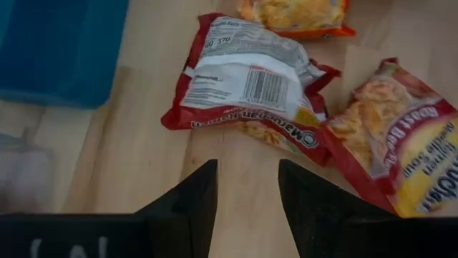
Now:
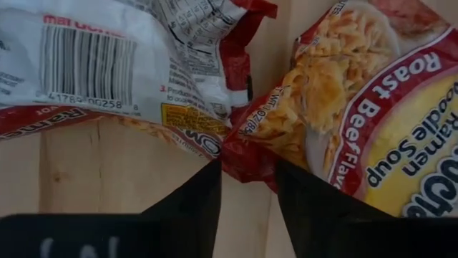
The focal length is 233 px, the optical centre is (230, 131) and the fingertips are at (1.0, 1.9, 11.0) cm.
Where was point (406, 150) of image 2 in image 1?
[423, 159]
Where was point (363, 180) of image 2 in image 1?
[401, 172]
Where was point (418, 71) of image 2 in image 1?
[425, 115]
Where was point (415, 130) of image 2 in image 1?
[427, 147]
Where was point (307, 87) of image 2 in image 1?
[366, 111]
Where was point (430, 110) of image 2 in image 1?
[434, 137]
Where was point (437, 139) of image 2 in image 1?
[441, 154]
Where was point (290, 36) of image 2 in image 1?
[343, 91]
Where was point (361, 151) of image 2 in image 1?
[396, 155]
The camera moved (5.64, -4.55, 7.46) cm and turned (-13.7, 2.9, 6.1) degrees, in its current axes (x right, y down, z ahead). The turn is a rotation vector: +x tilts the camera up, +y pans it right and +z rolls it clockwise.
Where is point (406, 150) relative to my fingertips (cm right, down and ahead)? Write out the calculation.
Same point in image 1: (423, 159)
Lens distortion: small
Without the rotation = (423, 159) rotated by (13.7, -2.9, -6.1) degrees = (405, 84)
Parallax in y = 84 − 150 = -66 px
Pixels from centre = 84 − 131 = -47 px
Depth = (focal length × move down − pixels from centre × move ahead) ÷ parallax = (233 × (-4.55) − (-47) × 7.46) ÷ (-66) = (-1060.15 − (-350.62)) ÷ (-66) = -709.53 ÷ (-66) = 10.8 cm
Right of the camera = (x − centre x) × depth ÷ focal length = (406 − 230) × 10.8 ÷ 233 = 8.2 cm
Down from the camera = (y − centre y) × depth ÷ focal length = (150 − 131) × 10.8 ÷ 233 = 0.9 cm
From the fingertips = (right, down, depth) − fingertips = (8.2, 0.9, 10.8) − (1.0, 1.9, 11.0) = (7.2, -1.0, -0.2) cm
Would the fingertips close on that exact spot? no
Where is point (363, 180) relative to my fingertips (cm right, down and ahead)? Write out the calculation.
Same point in image 1: (401, 172)
Lens distortion: small
Without the rotation = (401, 172) rotated by (13.7, -2.9, -6.1) degrees = (383, 98)
Parallax in y = 98 − 180 = -82 px
Pixels from centre = 98 − 131 = -33 px
Depth = (focal length × move down − pixels from centre × move ahead) ÷ parallax = (233 × (-4.55) − (-33) × 7.46) ÷ (-82) = (-1060.15 − (-246.18)) ÷ (-82) = -813.97 ÷ (-82) = 9.9 cm
Right of the camera = (x − centre x) × depth ÷ focal length = (363 − 230) × 9.9 ÷ 233 = 5.7 cm
Down from the camera = (y − centre y) × depth ÷ focal length = (180 − 131) × 9.9 ÷ 233 = 2.1 cm
From the fingertips = (right, down, depth) − fingertips = (5.7, 2.1, 9.9) − (1.0, 1.9, 11.0) = (4.7, 0.2, -1.1) cm
Would the fingertips close on that exact spot? maybe
